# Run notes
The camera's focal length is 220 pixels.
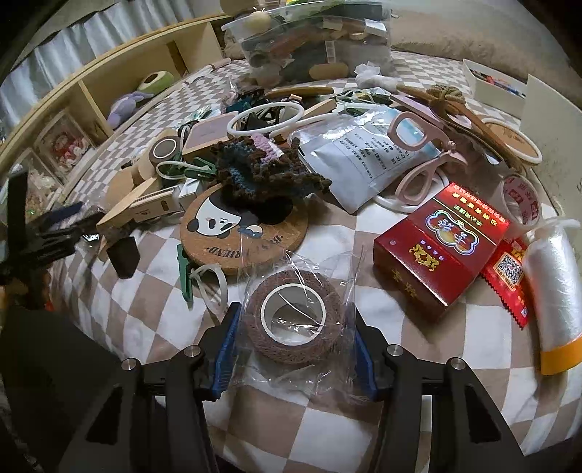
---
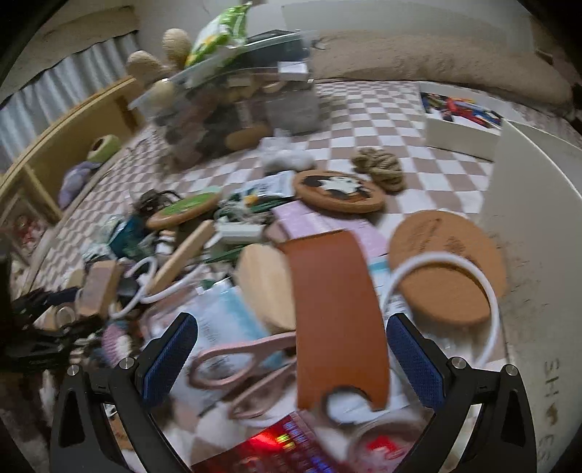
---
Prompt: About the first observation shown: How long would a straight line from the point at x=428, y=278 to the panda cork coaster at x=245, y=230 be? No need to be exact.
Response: ~12 cm

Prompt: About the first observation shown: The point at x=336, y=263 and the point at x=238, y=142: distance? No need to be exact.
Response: ~11 cm

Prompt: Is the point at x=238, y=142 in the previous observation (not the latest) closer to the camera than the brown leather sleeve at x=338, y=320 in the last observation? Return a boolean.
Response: false

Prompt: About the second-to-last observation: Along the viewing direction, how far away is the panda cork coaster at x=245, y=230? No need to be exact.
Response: ~15 cm

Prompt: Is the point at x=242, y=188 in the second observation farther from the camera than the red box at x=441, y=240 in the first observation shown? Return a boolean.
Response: true

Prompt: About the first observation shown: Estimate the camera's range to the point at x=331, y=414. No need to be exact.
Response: ~9 cm

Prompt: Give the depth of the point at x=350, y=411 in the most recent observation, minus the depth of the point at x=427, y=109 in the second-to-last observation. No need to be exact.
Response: -10 cm

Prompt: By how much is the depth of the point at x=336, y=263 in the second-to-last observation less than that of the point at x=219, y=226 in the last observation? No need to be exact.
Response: 9 cm

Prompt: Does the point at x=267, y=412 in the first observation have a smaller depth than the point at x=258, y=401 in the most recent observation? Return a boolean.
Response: true

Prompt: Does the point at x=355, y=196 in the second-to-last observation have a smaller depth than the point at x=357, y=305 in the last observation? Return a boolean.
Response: false

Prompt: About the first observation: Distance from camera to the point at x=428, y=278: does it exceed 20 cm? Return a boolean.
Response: false

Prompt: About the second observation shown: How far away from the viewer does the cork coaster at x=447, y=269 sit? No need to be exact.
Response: ~12 cm

